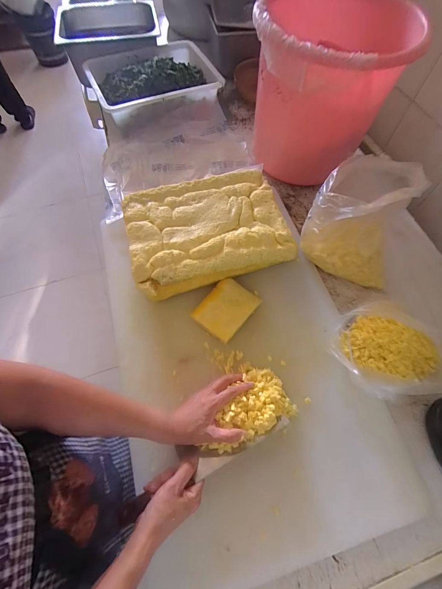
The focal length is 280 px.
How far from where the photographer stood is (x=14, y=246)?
6.320 ft

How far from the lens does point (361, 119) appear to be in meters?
0.661

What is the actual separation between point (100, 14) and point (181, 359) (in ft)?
4.591

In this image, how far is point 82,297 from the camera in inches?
71.60

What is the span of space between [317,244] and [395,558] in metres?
0.568

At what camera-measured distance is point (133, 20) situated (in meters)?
1.064

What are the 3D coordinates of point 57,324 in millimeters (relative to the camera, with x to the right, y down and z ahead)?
(-1025, 188, 1740)

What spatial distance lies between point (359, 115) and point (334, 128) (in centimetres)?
5.9

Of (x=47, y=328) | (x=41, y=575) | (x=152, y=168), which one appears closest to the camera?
(x=41, y=575)

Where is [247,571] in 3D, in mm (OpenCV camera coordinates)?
(41, 426, 427)

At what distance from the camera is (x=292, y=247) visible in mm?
592

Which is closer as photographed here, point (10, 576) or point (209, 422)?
point (10, 576)

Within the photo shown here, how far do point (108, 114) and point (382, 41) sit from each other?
0.781 meters

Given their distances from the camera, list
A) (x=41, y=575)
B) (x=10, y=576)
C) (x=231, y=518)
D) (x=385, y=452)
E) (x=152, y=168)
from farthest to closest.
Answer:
(x=152, y=168)
(x=385, y=452)
(x=231, y=518)
(x=41, y=575)
(x=10, y=576)

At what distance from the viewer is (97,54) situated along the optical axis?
3.026 feet

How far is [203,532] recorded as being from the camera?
1.434 feet

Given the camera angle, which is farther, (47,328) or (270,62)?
(47,328)

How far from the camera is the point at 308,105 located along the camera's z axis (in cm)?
61.2

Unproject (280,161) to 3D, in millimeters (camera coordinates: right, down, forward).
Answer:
(189, -425, 889)

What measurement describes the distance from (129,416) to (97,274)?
1.607m

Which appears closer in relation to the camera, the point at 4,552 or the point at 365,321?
the point at 4,552

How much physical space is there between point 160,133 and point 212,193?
16.14 inches

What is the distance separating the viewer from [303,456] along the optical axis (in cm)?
49.9
